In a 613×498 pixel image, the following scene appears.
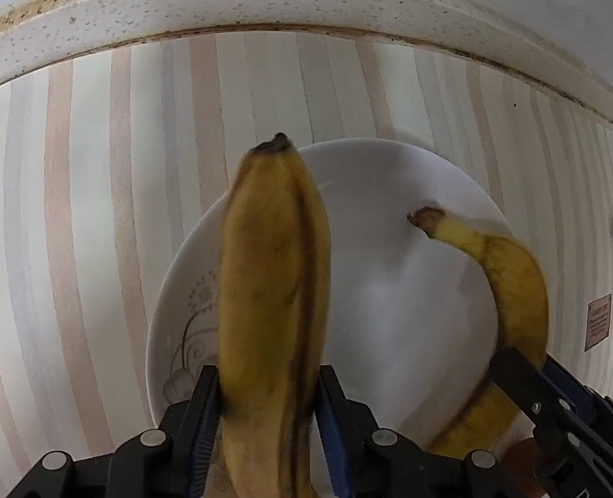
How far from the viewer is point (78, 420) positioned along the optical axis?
0.129 m

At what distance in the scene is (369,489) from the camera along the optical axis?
5.8 cm

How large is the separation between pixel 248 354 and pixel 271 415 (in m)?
0.020

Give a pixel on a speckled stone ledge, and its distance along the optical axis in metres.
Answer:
(207,4), 0.133 metres

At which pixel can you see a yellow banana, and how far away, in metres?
[271,310], 0.083 metres

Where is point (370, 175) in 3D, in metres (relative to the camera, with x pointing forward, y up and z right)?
(0.150, 0.034, 0.030)

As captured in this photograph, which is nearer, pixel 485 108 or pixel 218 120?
pixel 218 120

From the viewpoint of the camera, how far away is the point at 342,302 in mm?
161

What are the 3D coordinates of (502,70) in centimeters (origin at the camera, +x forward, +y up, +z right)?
(21.0, 14.8, 16.3)

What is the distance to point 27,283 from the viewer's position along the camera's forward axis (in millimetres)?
126

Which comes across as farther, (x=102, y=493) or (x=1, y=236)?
(x=1, y=236)

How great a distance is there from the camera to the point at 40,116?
0.420 feet

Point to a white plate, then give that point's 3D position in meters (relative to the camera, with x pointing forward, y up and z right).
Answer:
(393,320), at (0.169, -0.036, 0.046)

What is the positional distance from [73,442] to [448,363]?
8.57 inches

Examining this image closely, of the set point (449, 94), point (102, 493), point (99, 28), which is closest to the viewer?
point (102, 493)

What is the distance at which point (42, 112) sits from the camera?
12.8cm

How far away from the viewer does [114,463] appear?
0.052 metres

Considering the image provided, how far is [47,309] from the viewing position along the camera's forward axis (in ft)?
0.421

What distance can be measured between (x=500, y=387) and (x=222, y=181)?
165 millimetres

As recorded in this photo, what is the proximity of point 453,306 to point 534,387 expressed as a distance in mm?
68
